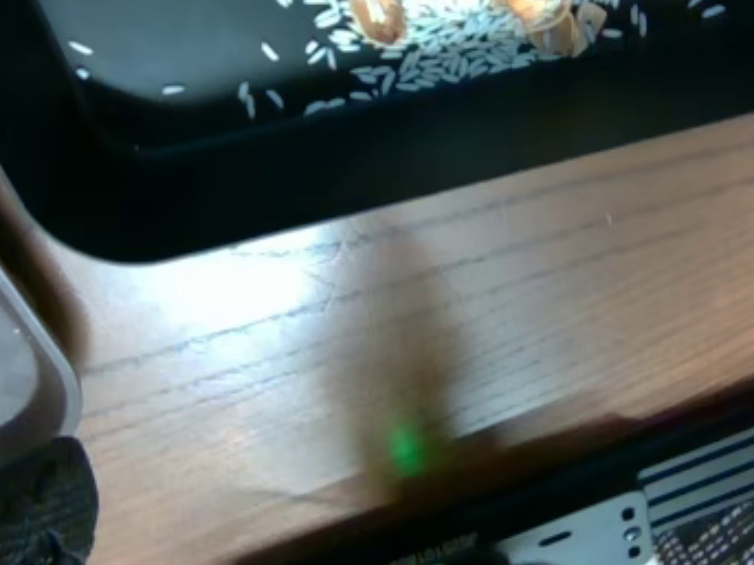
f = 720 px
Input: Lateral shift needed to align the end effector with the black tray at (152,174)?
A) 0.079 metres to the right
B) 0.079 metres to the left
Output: B) 0.079 metres to the left
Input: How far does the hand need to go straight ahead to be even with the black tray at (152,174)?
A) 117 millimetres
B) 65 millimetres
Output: A) 117 millimetres
